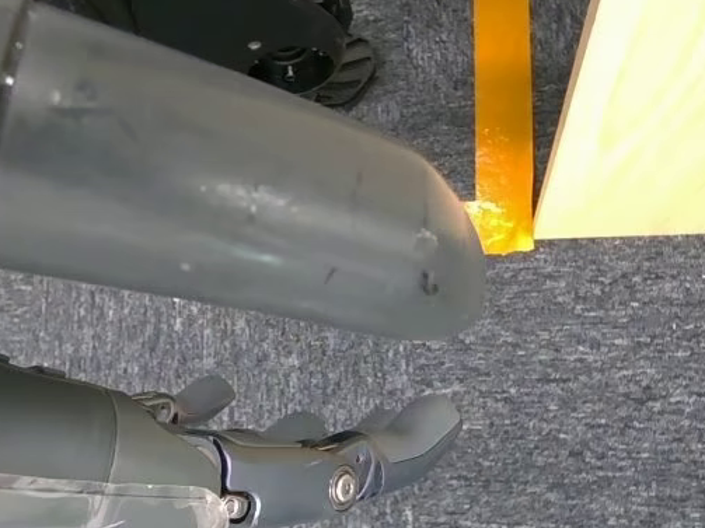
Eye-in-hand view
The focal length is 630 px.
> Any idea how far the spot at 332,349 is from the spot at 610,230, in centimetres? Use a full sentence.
The direct distance between the spot at 332,349 and the spot at 610,230 works out to 24.4 centimetres.
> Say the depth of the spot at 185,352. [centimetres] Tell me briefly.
The spot at 185,352 is at a depth of 56.5 centimetres.
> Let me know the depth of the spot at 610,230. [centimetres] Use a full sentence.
From the viewpoint of this photo, the spot at 610,230 is 50.5 centimetres away.
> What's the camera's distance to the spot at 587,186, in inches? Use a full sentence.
Relative to the camera, the spot at 587,186 sits at a depth of 16.5 inches.
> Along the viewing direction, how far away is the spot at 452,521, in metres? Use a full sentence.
The spot at 452,521 appears at a camera distance of 0.514 metres.
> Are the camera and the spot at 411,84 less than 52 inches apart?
yes
